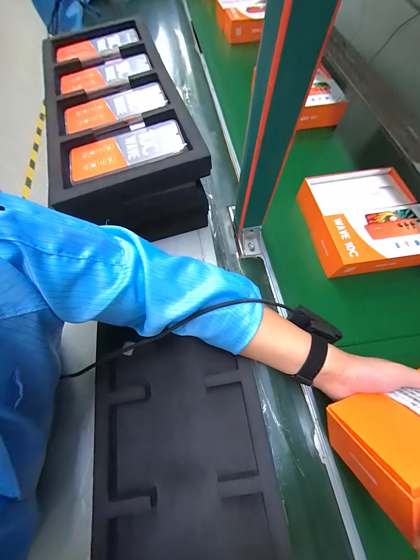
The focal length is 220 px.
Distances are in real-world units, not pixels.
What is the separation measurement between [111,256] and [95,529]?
0.307m

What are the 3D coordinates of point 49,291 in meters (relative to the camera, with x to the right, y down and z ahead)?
(-0.135, 0.009, 0.188)

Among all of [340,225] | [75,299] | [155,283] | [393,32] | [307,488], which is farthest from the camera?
[393,32]

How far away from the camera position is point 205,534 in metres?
0.260

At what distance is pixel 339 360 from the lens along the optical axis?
273 millimetres

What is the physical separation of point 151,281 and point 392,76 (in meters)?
1.660

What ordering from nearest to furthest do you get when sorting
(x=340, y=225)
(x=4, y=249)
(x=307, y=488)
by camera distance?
(x=4, y=249) → (x=307, y=488) → (x=340, y=225)

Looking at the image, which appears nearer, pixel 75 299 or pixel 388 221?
pixel 75 299

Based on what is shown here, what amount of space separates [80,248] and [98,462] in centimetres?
26.9

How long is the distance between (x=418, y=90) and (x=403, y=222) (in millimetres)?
1322

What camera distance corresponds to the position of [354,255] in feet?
1.198

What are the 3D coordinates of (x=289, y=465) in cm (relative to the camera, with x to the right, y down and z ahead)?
(10.3, 24.0, 29.1)

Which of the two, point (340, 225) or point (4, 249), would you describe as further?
point (340, 225)

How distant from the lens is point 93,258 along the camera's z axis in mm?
215

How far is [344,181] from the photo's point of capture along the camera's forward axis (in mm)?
445

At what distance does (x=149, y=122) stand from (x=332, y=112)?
1.548ft

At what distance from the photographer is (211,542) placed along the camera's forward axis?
10.14 inches

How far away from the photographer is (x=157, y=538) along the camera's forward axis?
0.855ft

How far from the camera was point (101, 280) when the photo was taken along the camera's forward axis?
0.220 m

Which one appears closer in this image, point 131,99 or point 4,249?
point 4,249

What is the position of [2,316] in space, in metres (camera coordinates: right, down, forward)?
(-0.149, 0.026, 0.161)

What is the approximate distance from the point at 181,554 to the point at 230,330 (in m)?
0.258

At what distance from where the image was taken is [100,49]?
500 millimetres
